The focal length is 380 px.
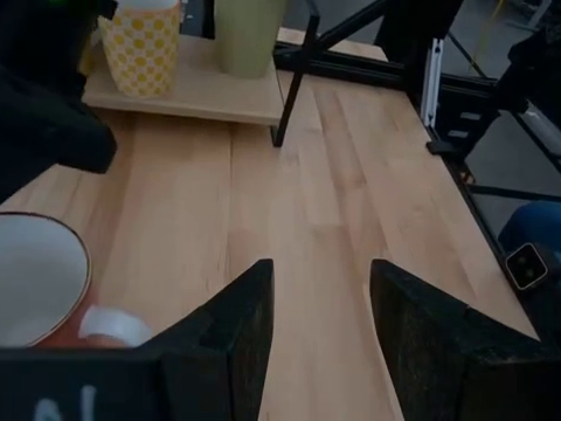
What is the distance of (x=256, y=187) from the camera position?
0.461 meters

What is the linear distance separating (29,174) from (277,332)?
0.750 feet

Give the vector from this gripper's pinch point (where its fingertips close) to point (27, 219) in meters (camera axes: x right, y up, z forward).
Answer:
(-0.168, 0.015, 0.126)

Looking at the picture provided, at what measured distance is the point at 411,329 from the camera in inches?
3.06

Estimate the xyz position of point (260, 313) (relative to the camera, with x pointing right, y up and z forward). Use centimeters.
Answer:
(-0.4, -2.1, 7.8)

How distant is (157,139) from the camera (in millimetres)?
483

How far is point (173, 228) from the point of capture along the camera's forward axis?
39.5 centimetres

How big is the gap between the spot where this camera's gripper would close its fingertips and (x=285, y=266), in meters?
0.287

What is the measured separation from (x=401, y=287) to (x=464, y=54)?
345.3 centimetres

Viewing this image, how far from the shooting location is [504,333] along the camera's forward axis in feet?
0.206

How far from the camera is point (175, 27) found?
41.7cm

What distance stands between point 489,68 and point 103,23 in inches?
121.86

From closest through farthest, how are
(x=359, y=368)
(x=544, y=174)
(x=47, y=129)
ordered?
(x=47, y=129), (x=359, y=368), (x=544, y=174)

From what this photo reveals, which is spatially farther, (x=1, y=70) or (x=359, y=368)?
(x=359, y=368)

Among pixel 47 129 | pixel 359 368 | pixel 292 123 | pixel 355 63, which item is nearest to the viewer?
pixel 47 129

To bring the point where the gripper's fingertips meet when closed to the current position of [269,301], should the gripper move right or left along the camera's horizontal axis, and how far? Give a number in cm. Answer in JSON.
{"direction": "left", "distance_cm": 1.7}

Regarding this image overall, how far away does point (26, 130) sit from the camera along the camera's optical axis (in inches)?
5.71

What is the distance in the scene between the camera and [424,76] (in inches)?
26.24

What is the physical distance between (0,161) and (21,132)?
0.072 meters

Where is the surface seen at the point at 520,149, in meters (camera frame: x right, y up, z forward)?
(1.586, 0.405, 2.424)

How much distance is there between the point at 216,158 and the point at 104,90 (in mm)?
152

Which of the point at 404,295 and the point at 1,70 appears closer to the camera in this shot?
the point at 404,295

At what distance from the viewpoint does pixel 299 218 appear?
1.452 ft

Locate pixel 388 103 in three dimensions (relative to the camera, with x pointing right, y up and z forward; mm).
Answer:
(196, 194, 679)

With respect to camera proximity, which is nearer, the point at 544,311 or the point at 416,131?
the point at 544,311

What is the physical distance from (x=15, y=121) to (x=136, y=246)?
243 millimetres

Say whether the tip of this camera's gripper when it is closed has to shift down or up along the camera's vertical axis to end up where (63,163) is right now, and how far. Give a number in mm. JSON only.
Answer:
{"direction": "up", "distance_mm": 40}
